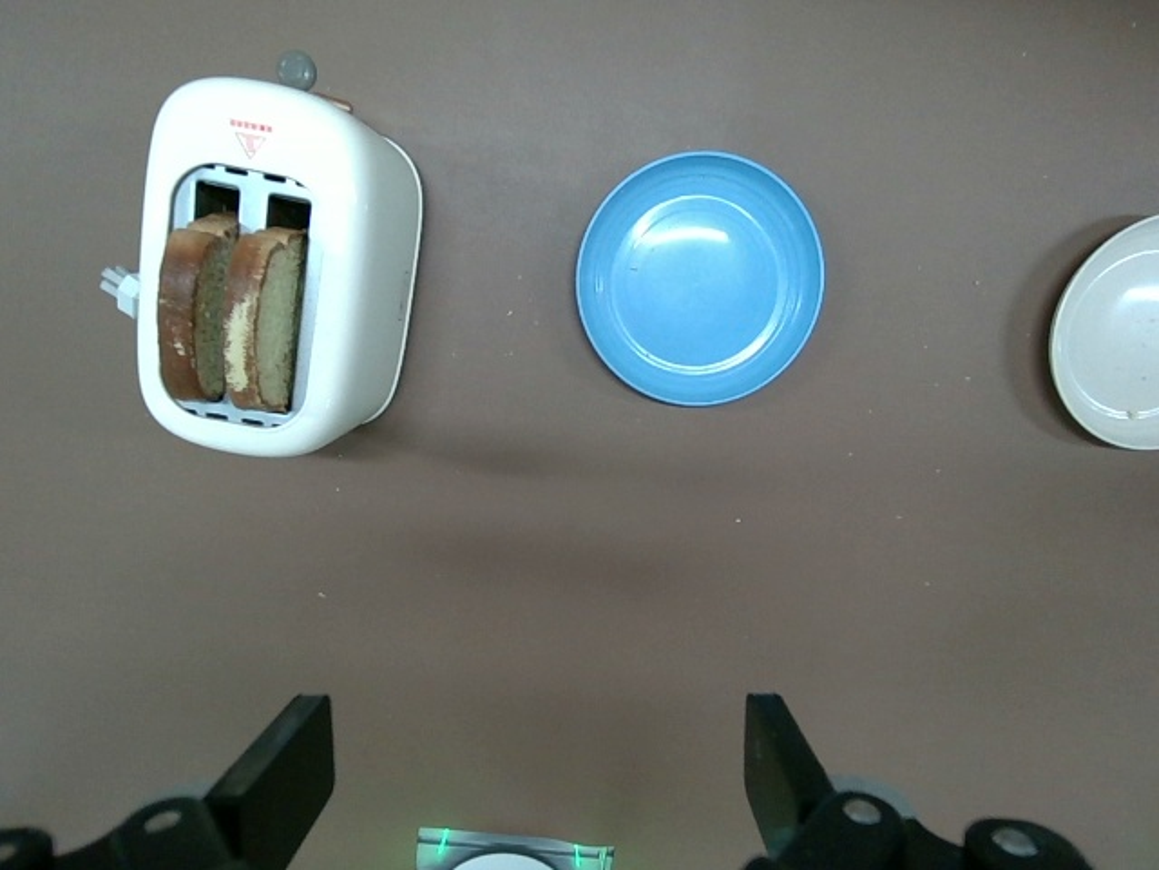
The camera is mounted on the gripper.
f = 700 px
What's the blue plate's width? -> 197 mm
What is the depth value of the blue plate? -> 571 mm
